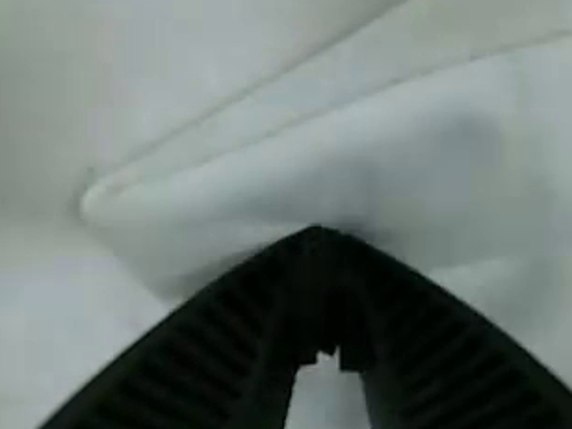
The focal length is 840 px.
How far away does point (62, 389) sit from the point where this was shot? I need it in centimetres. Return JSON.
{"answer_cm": 14.2}
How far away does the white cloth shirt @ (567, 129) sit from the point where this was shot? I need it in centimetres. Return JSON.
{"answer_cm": 11.7}
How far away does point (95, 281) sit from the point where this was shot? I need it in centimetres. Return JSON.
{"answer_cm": 13.2}
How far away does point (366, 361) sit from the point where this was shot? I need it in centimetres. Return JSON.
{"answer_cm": 11.0}
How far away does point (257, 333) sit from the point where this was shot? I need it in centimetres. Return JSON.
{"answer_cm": 10.8}
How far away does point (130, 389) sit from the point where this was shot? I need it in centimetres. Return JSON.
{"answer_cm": 9.9}
